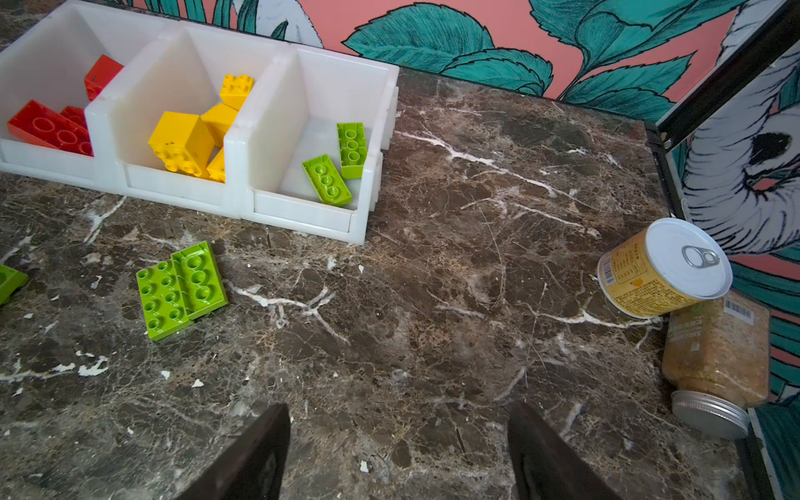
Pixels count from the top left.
Width-wise, the lime green brick at pixel 196,264 comes in at 36 mm.
